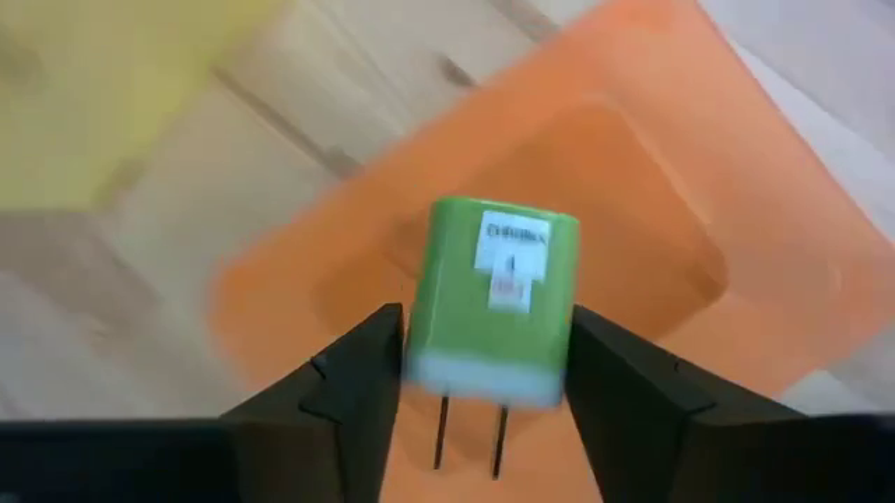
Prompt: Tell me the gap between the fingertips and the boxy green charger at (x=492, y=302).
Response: 19 mm from the fingertips.

